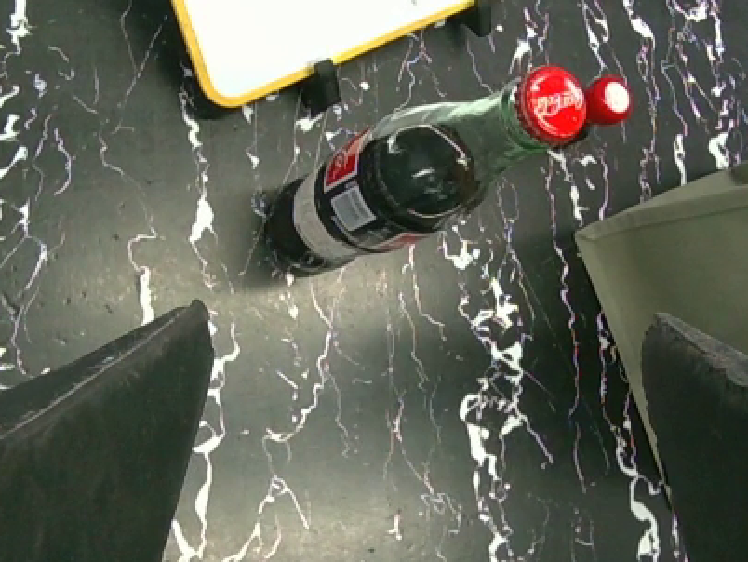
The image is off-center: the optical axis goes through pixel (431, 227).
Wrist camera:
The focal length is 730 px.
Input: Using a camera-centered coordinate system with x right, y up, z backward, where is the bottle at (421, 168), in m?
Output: -0.004, 0.026, -0.314
